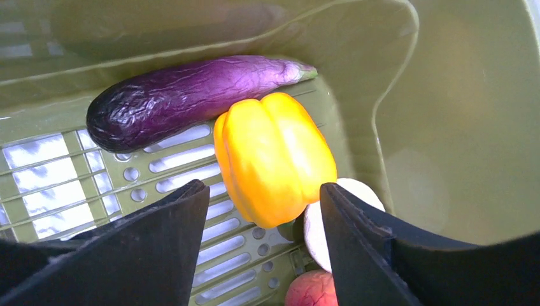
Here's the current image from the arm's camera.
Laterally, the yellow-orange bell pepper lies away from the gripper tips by 8 millimetres to the right.
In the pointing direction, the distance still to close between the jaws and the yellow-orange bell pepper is 15 millimetres.
